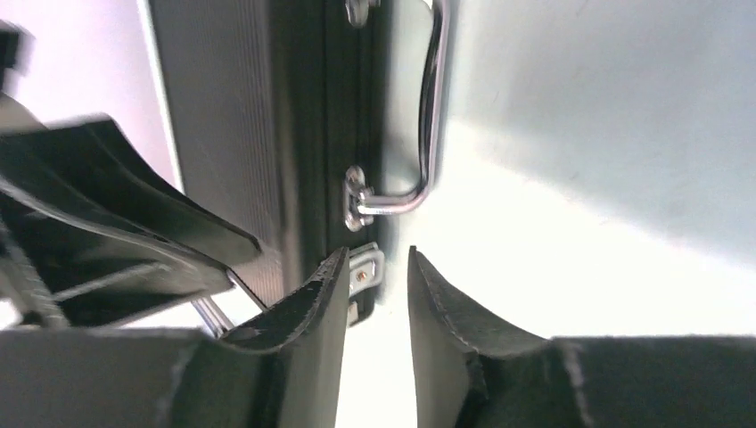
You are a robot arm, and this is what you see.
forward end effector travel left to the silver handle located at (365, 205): 5 centimeters.
